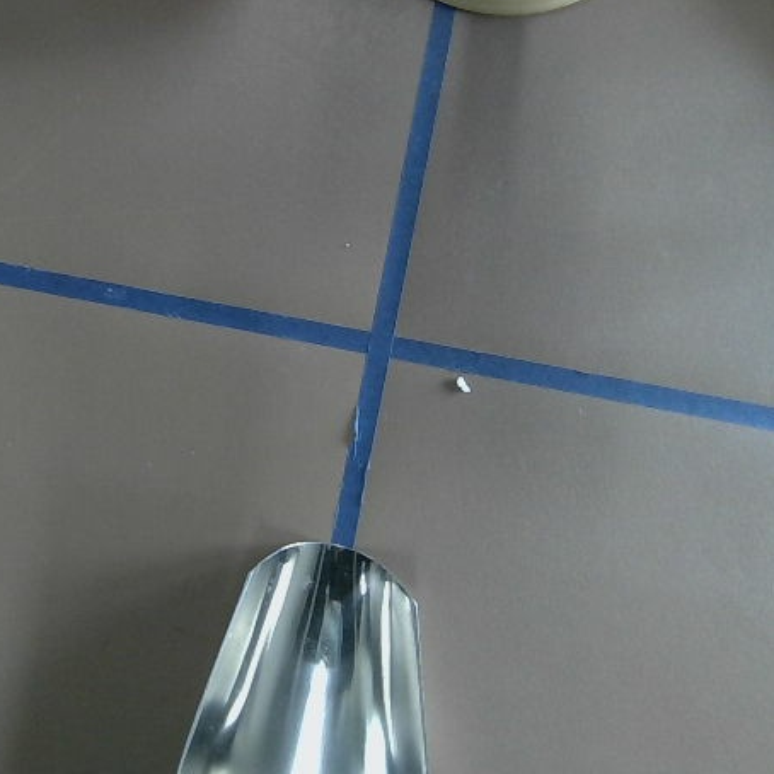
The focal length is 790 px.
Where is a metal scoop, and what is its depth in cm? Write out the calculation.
Pixel: (312, 693)
Endpoints: (217, 658), (418, 658)
Apparent span = 418 - 217 = 201 px
Physical span ≈ 8.2 cm
Depth = focal length · physical span / apparent span = 790 · 8.2 / 201 = 32.2 cm
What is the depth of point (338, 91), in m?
0.358
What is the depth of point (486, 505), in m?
0.342
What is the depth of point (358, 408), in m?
0.346
